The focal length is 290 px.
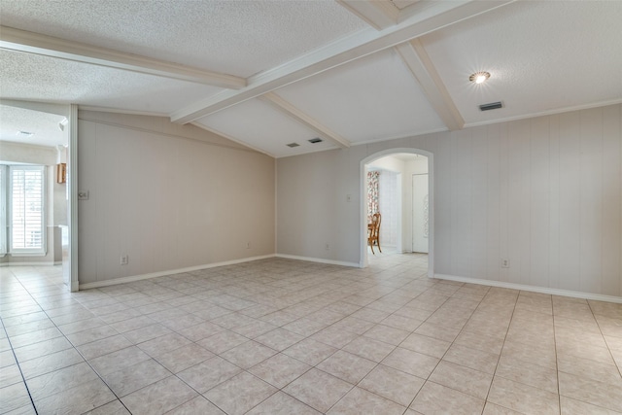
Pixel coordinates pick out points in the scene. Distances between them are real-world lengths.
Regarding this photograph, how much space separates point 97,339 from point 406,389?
2.63 meters

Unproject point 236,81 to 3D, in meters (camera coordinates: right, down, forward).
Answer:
(-0.93, -1.57, 3.64)

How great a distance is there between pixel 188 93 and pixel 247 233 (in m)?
3.24

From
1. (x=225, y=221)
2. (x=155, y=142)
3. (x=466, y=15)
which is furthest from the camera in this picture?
(x=225, y=221)

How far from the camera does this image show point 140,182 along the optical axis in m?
4.85

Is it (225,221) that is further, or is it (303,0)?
(225,221)

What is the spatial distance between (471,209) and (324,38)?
11.2 ft

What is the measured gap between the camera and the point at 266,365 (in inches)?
85.8

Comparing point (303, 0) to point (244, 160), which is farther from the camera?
point (244, 160)

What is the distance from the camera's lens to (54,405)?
1.75 metres

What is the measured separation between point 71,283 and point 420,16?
5257mm

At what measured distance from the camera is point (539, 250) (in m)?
4.07

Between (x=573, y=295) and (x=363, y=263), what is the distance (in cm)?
308

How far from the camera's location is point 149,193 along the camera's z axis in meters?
4.94

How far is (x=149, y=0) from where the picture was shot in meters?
2.16

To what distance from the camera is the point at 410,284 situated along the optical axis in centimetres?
449

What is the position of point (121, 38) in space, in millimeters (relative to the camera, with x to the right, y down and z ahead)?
(-1705, -1525, 2639)

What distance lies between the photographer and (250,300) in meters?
3.70

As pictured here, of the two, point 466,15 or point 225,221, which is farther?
point 225,221

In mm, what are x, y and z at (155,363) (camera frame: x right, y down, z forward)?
(-1173, 1184, 2213)

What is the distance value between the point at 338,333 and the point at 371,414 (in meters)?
1.07

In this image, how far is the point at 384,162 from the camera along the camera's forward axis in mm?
7094

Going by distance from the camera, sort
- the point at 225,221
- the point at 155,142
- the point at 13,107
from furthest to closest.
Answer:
1. the point at 225,221
2. the point at 155,142
3. the point at 13,107
